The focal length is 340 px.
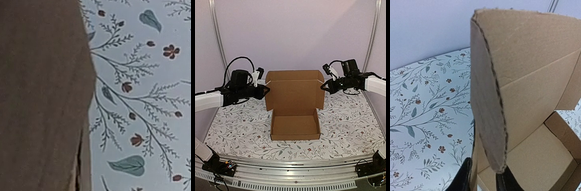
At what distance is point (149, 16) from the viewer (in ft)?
1.210

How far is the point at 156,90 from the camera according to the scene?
13.15 inches

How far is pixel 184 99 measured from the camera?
0.326 m

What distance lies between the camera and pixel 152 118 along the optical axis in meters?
0.324

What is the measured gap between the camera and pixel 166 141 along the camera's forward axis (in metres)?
0.313

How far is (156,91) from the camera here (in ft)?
1.096

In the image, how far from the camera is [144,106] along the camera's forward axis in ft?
1.084

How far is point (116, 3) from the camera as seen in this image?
0.383 meters

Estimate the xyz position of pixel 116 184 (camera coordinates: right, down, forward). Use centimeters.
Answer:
(2.0, 8.2, 30.5)

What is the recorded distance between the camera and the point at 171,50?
348mm
